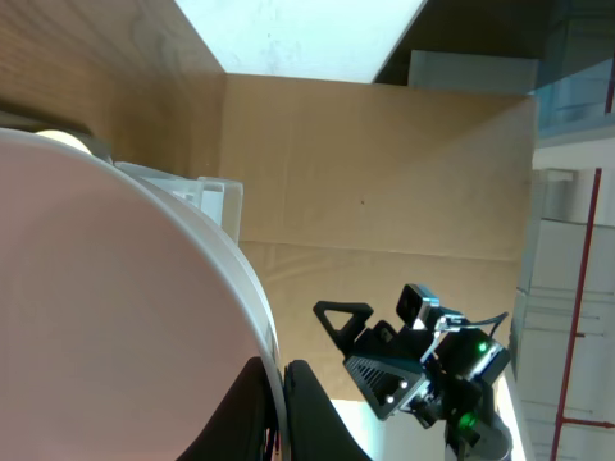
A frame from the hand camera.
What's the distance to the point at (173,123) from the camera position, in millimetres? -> Approximately 651 mm.
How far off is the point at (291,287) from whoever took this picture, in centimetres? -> Roughly 107.5 cm.
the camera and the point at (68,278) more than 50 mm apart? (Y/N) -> Y
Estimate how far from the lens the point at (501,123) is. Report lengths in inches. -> It's 40.9 in away.
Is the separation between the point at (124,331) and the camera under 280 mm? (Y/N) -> Y
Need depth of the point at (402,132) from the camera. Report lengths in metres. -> I'd estimate 1.038 m.
